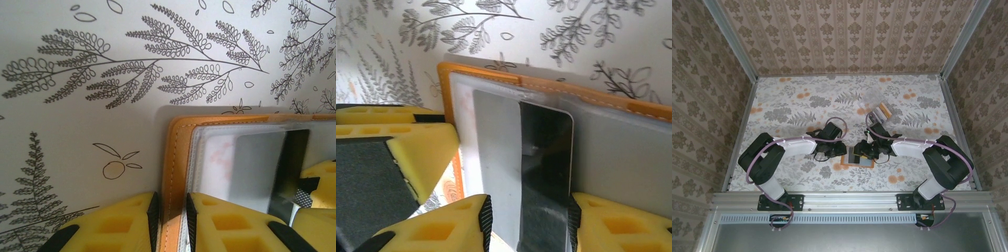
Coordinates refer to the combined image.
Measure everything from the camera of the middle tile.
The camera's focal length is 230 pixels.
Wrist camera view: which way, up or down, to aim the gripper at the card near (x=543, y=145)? up
